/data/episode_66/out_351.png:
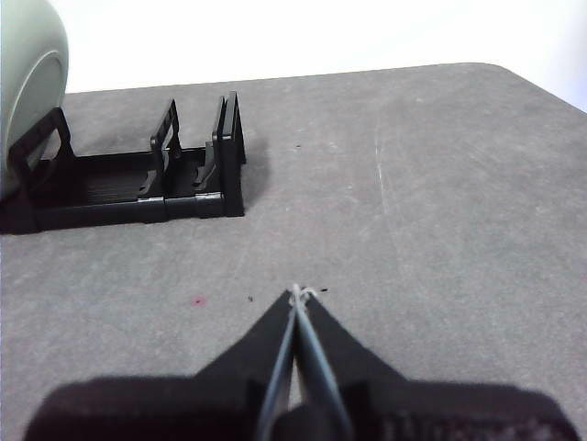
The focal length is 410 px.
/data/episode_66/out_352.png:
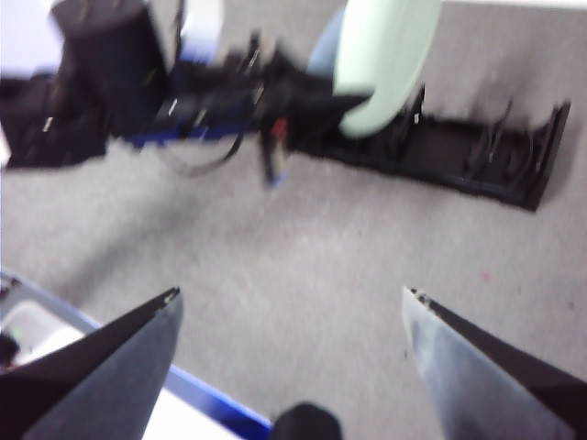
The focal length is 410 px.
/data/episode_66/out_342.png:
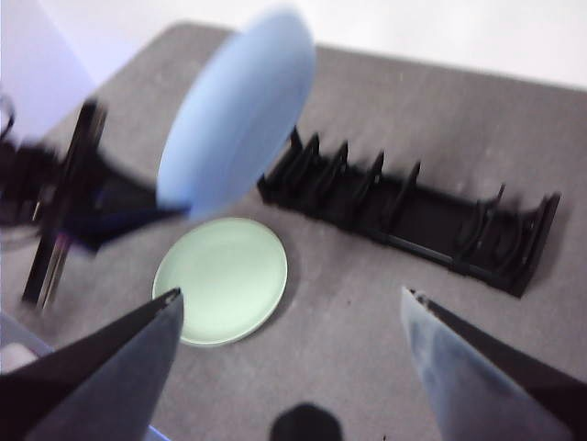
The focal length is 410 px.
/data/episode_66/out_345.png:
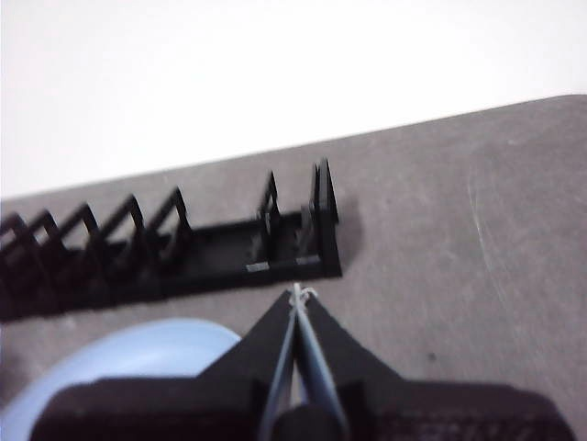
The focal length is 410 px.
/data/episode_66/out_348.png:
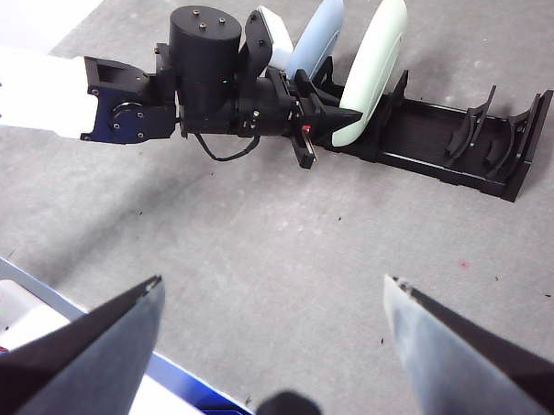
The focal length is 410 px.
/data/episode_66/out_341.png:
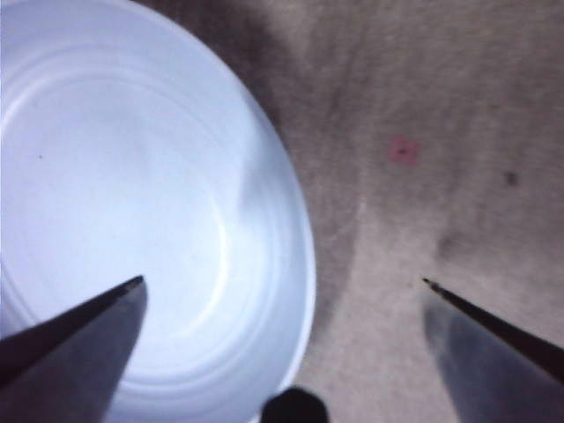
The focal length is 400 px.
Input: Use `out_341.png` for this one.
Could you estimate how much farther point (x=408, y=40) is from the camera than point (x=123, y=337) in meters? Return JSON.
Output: {"answer_m": 0.027}
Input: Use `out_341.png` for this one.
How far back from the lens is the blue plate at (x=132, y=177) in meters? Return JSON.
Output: {"answer_m": 0.183}
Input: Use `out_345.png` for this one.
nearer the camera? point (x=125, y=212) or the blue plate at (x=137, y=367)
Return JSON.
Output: {"answer": "blue plate at (x=137, y=367)"}
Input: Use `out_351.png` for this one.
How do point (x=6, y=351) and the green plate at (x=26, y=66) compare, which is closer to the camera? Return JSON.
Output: {"answer": "point (x=6, y=351)"}
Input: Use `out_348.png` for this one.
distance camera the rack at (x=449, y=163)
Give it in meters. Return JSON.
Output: {"answer_m": 0.529}
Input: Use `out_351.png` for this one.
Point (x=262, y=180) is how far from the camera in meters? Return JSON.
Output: {"answer_m": 0.430}
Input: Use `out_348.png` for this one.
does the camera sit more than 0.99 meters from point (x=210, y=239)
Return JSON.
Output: {"answer": false}
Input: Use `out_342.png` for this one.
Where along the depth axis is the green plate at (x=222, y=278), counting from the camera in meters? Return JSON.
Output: {"answer_m": 0.617}
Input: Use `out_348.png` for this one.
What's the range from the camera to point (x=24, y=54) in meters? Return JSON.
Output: {"answer_m": 0.353}
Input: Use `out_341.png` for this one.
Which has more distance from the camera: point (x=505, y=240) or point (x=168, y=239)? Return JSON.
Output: {"answer": "point (x=168, y=239)"}
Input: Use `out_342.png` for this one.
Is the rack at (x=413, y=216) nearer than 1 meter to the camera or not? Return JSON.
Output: {"answer": true}
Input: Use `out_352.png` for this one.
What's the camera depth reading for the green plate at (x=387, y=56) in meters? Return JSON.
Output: {"answer_m": 0.369}
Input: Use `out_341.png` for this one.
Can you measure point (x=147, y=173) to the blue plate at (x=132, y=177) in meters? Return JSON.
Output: {"answer_m": 0.008}
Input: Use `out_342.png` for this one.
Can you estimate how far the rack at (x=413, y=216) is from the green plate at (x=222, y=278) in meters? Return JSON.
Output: {"answer_m": 0.299}
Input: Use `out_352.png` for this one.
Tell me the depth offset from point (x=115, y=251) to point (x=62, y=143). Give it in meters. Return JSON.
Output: {"answer_m": -0.281}
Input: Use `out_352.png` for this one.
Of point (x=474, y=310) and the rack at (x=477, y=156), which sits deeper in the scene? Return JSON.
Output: {"answer": "rack at (x=477, y=156)"}
